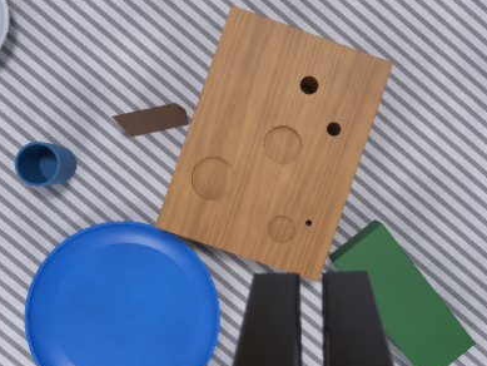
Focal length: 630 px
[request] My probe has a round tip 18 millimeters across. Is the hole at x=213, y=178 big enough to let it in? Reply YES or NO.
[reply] YES
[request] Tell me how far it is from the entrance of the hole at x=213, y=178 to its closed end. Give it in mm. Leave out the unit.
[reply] 5
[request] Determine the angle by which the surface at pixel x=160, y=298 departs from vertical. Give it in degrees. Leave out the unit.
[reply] 90
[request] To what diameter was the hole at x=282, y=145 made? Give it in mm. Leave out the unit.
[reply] 31
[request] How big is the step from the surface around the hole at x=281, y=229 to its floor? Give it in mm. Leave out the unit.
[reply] 5
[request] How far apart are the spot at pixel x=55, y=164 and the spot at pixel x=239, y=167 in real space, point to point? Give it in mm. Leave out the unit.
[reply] 166
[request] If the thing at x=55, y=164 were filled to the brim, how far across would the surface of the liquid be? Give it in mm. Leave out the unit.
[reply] 31
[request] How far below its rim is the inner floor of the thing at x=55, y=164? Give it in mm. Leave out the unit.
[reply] 43
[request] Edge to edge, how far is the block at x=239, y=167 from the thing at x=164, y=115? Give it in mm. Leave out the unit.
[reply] 9
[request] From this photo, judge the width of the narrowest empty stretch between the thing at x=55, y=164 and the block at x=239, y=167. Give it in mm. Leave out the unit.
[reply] 85
